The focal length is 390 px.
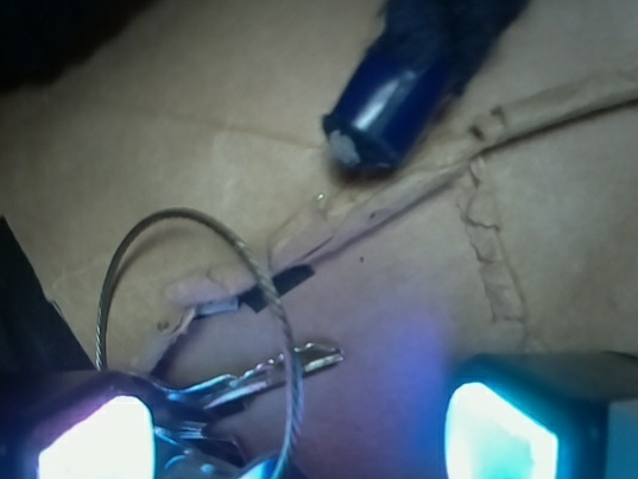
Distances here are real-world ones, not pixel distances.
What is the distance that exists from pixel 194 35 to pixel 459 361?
0.077 metres

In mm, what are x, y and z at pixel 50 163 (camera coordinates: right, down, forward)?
(-56, -16, 76)

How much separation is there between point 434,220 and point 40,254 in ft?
0.254

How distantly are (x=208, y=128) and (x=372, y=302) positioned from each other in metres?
0.044

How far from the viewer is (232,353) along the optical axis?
0.070m

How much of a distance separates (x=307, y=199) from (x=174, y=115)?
0.101ft

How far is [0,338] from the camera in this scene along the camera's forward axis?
7.4 centimetres

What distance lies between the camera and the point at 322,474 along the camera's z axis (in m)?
0.068

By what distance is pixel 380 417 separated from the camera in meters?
0.067

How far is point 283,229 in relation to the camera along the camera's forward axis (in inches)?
2.62

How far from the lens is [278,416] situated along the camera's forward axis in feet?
0.226

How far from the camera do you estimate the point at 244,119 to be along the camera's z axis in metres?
0.072

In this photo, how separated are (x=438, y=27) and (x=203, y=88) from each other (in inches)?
1.69

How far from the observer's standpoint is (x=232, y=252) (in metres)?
0.070

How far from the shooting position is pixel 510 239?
66mm

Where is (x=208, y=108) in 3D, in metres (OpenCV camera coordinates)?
(-0.021, -0.025, 0.073)

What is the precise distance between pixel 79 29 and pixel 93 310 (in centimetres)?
5.5

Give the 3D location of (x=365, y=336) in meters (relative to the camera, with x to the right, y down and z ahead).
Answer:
(0.008, 0.017, 0.068)
